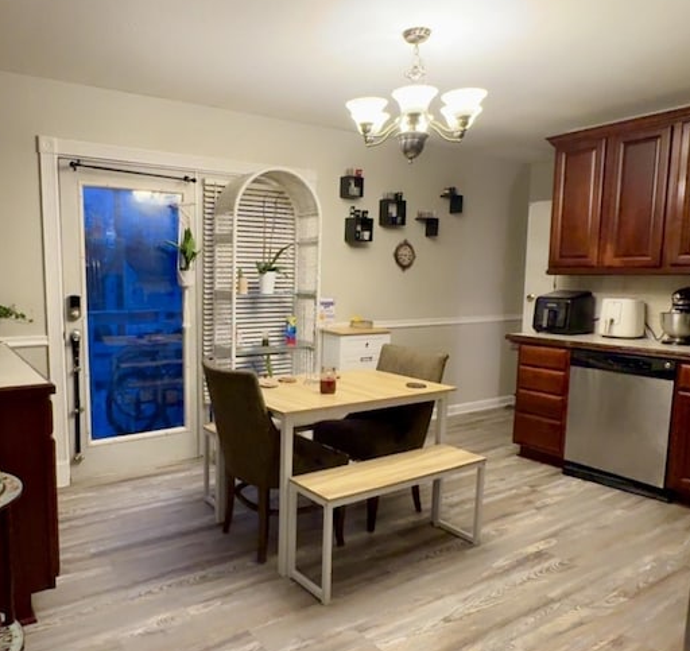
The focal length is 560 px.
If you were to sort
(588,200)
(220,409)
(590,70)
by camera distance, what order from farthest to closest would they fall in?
1. (588,200)
2. (590,70)
3. (220,409)

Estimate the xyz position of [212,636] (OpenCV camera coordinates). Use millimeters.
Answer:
(-513, 1202, 2110)

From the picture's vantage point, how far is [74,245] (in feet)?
11.7

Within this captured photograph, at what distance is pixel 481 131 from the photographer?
15.6ft

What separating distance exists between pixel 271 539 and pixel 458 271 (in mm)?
3570

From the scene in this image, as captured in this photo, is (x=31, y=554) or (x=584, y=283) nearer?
(x=31, y=554)

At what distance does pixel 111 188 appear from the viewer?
370cm

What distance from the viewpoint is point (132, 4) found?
248cm

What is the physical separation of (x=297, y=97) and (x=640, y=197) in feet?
8.09

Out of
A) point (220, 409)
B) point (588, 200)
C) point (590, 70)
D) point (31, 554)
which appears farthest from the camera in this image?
point (588, 200)

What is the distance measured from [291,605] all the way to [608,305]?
10.8 ft

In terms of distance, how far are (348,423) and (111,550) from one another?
146 cm

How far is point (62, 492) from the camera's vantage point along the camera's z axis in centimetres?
345

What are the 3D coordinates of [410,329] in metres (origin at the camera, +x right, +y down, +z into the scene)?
(0.61, 0.04, 5.40)

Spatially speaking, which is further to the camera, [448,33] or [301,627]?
[448,33]

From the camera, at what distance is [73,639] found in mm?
2049

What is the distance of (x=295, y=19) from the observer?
2646 mm

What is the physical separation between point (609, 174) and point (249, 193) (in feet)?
8.59

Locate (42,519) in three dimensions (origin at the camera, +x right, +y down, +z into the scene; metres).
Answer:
(-1.17, 0.75, 2.09)

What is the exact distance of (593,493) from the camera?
3778 mm

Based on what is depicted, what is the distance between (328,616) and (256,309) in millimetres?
2504

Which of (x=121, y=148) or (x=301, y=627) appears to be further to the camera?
(x=121, y=148)

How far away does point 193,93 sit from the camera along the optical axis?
370cm
